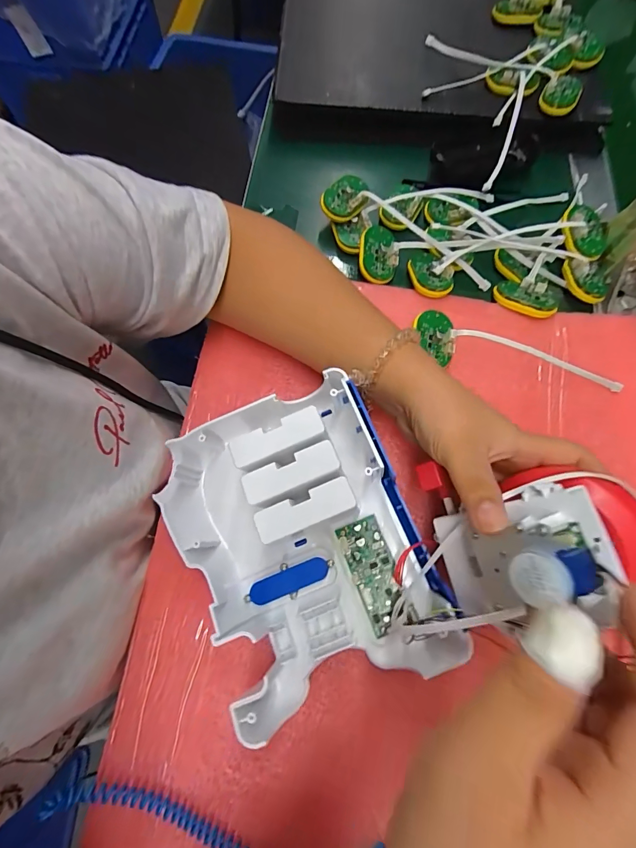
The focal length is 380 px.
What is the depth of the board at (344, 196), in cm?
36.8
